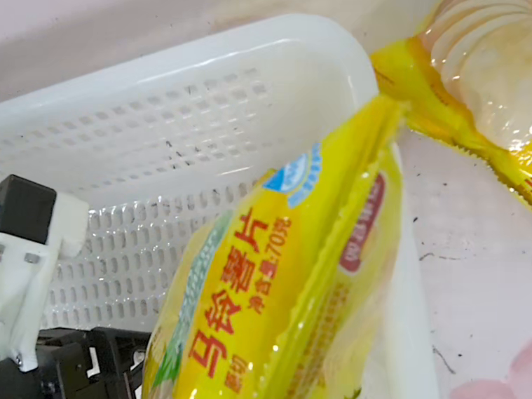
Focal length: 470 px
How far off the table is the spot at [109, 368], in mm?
108
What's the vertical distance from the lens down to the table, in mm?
310
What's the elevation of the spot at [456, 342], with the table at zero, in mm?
0
